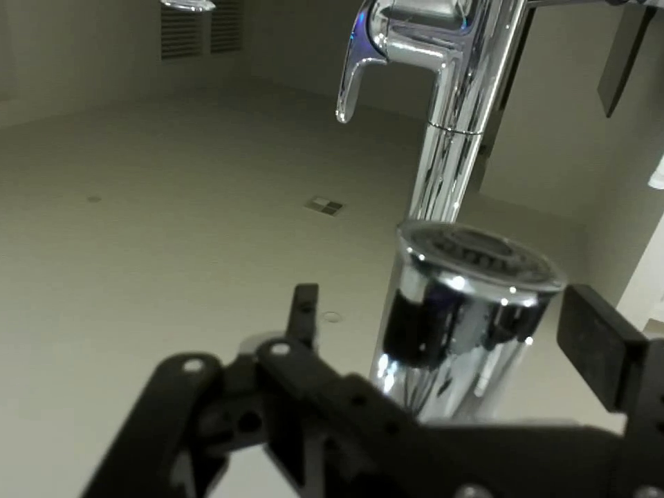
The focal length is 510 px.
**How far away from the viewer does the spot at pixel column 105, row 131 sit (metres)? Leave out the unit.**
5.22

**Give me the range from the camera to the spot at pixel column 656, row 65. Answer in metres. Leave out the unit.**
4.19

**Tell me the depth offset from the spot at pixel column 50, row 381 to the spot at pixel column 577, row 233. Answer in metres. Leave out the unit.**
2.43

